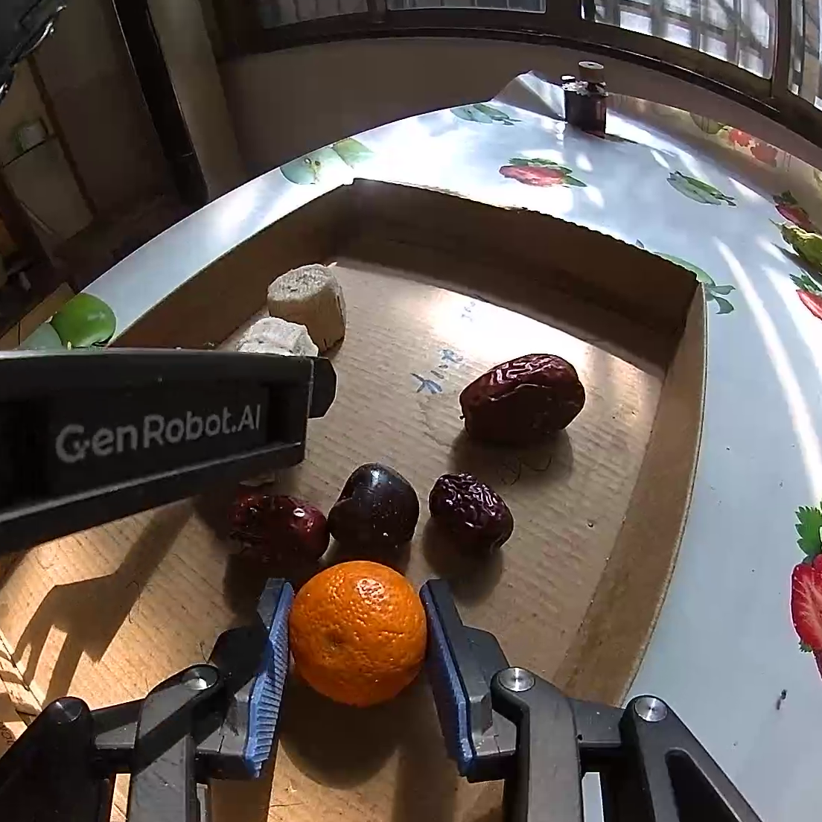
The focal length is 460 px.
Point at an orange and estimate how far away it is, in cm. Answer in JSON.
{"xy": [359, 633], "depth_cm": 9.7}
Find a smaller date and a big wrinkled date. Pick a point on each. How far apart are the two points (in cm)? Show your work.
Smaller date: at (471, 508), depth ≈ 12.7 cm
Big wrinkled date: at (520, 397), depth ≈ 14.0 cm
Difference in the image plane ≈ 4.1 cm
Depth difference = 14.0 − 12.7 = 1.3 cm
Distance = √(difference in the image plane² + depth difference²) = √(4.1² + 1.3²) = 4.3 cm
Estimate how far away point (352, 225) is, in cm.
24.4
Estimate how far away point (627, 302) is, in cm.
18.0
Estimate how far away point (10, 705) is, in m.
0.105
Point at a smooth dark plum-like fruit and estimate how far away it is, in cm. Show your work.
Position in the image: (374, 508)
Edges: (364, 546), (387, 467)
Apparent size = √((387 − 364)² + (546 − 467)²) = 82 px
Actual size ≈ 2.4 cm
Distance = focal length × actual size / apparent size = 460 × 2.4 / 82 = 13.5 cm
